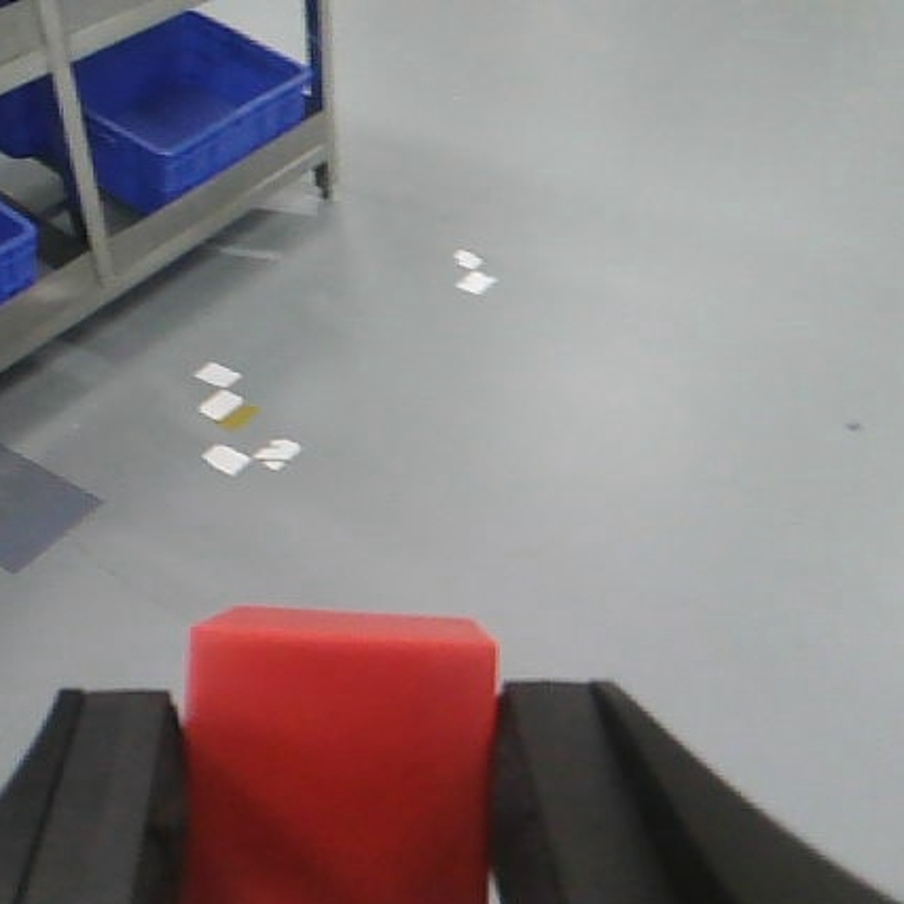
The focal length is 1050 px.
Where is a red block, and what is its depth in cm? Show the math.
Location: (337, 729)
Edge pixels: (189, 776), (485, 789)
Size in pixels = sqrt((485 - 189)^2 + (789 - 776)^2) = 296 px
Actual size: about 3.2 cm
Distance from the camera = focal length * actual size / size in pixels = 1050 * 3.2 / 296 = 11.4 cm
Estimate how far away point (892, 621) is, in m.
1.255
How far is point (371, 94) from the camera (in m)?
2.693
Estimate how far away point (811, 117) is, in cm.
221.7
